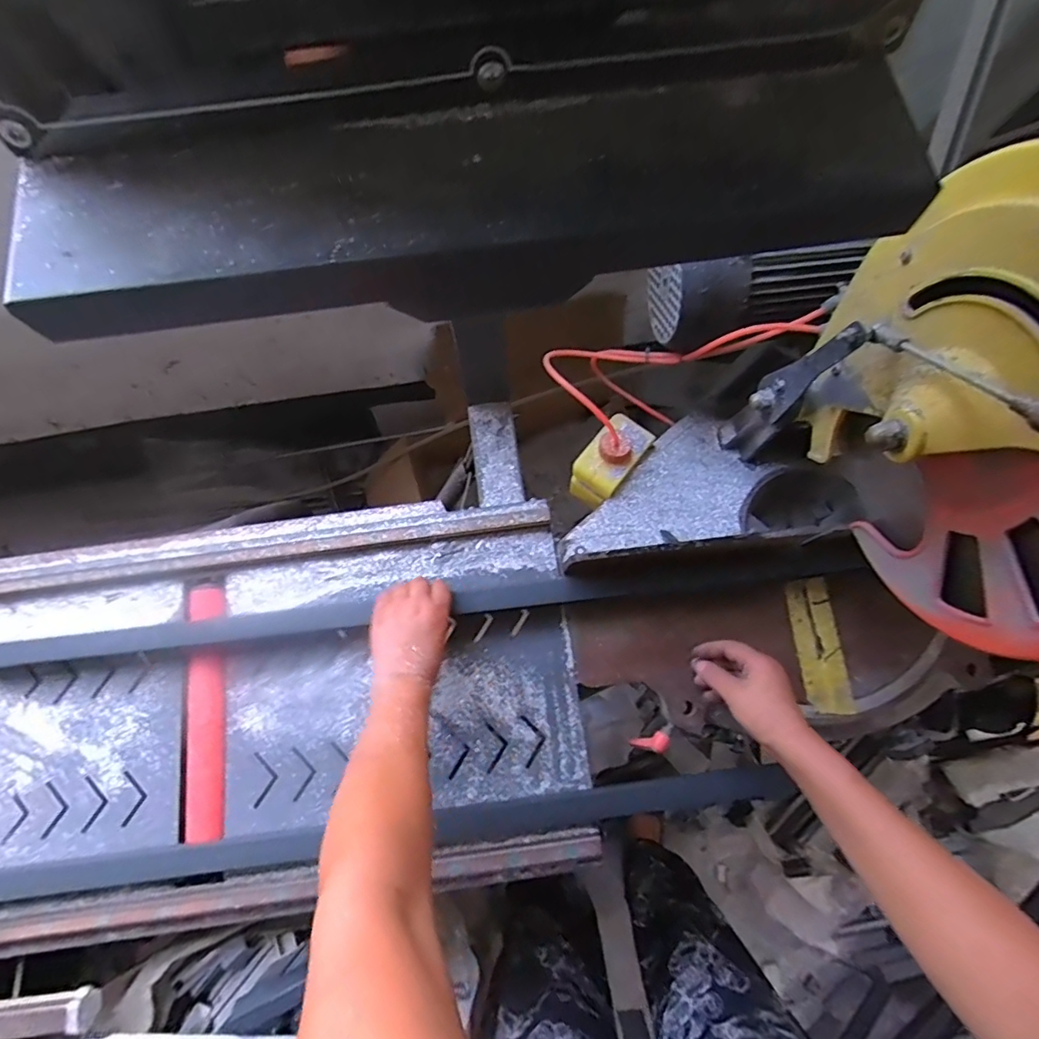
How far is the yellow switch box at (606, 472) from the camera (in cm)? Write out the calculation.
Edges: (636, 423), (577, 498)
True size: about 12.3 cm
Apparent size = sqrt((636 - 577)^2 + (498 - 423)^2) = 95 px
Focal length: about 550 px
Distance = focal length * true size / apparent size = 550 * 12.3 / 95 = 71.2 cm
